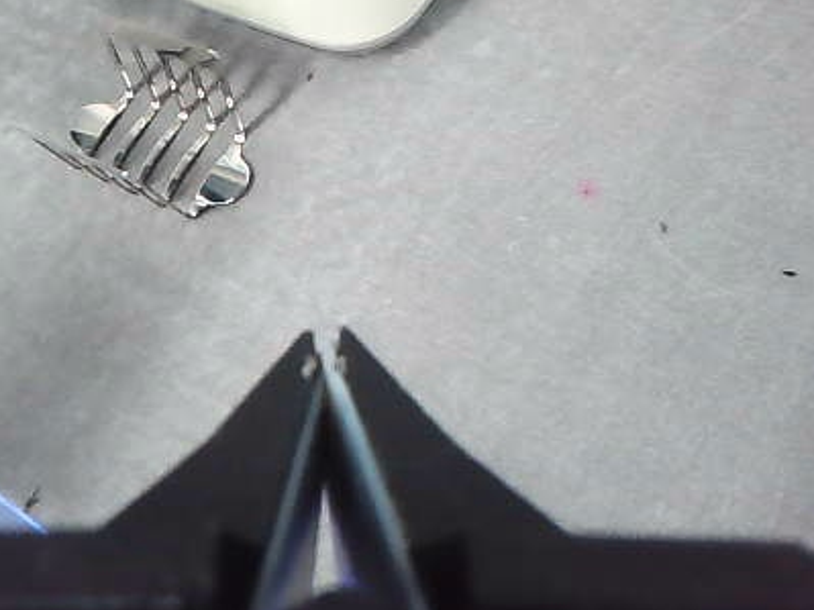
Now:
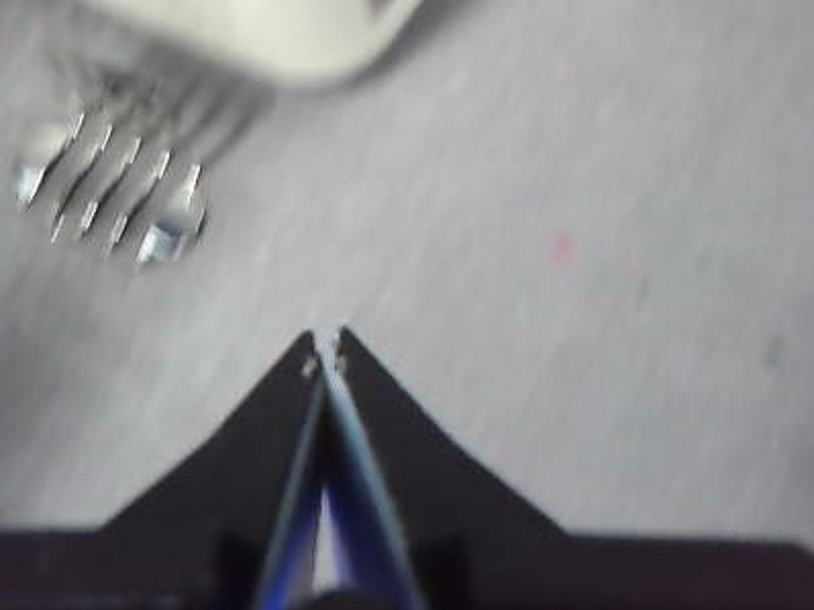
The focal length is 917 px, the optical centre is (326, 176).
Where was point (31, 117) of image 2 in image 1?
[85, 90]
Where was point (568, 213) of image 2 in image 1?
[591, 160]
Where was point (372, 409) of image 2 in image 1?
on the gripper
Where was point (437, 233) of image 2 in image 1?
[471, 182]
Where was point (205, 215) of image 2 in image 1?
[252, 171]
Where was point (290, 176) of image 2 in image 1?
[331, 136]
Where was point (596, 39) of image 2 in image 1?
[611, 8]
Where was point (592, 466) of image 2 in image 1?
[623, 382]
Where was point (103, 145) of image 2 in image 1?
[153, 113]
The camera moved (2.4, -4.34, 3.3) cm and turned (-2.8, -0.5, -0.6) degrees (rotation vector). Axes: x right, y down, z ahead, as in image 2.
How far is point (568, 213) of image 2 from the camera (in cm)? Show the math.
Same point in image 1: (591, 160)
Lens distortion: small
Corrected for the turn = (591, 160) rotated by (2.8, 0.5, 0.6) degrees = (601, 118)
Parallax in y = 118 - 213 = -95 px
Pixels from centre = 118 - 176 = -58 px
Depth = (focal length * move down - pixels from centre * move ahead) / parallax = (917 * (-4.34) - (-58) * 3.3) / (-95) = (-3979.78 - (-191.4)) / (-95) = -3788.38 / (-95) = 39.9 cm
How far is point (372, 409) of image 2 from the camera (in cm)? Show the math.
Same point in image 1: it moves with the camera, so can't triangulate
Depth by eye ≈ 10.4 cm
